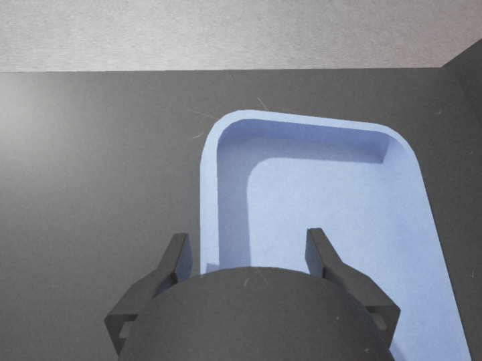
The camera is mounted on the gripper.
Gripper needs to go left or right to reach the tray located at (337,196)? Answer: right
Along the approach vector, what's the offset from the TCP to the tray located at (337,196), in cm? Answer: approx. 8.7 cm
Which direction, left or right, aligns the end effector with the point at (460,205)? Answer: right
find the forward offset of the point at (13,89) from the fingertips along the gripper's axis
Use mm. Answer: approx. 81 mm
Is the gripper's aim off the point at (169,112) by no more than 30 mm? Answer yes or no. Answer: no
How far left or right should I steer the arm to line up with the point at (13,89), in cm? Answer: 16.5 cm left
